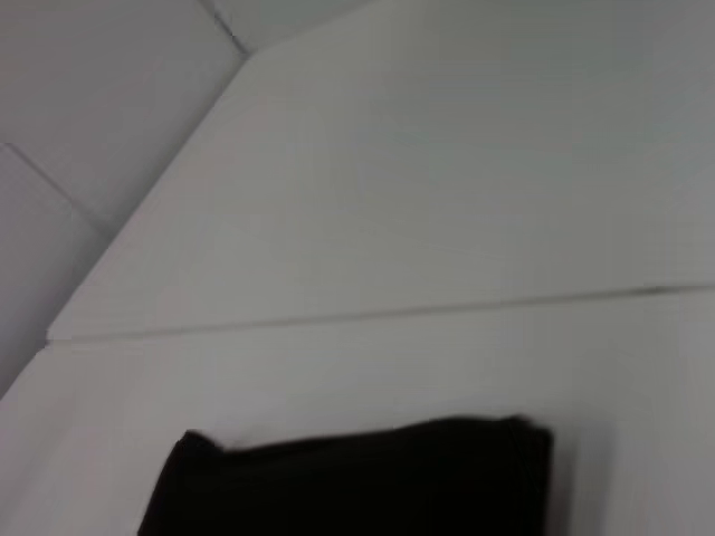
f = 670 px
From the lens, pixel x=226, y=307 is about 60.4 centimeters away.
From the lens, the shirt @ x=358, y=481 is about 36.6 centimeters away.
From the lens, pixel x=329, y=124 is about 75.2 centimeters away.
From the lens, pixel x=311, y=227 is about 61.8 centimeters away.
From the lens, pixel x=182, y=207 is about 83.1 centimeters away.
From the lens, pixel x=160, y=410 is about 55.2 centimeters away.
